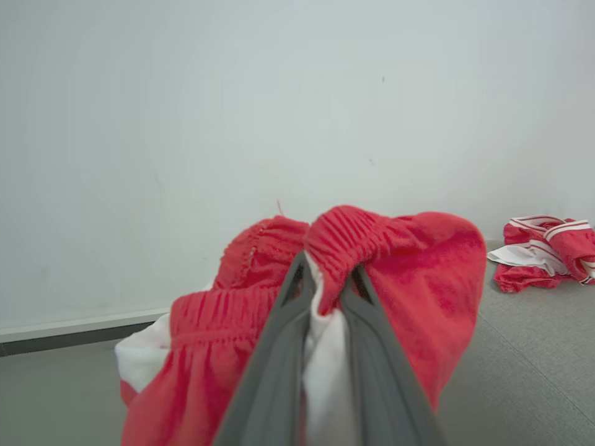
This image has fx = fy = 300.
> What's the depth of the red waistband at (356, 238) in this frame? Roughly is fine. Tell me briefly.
That's 10 cm.
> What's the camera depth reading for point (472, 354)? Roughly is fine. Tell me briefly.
Its depth is about 42 cm.
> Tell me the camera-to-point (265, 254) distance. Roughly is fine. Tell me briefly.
The camera is 11 cm from point (265, 254).
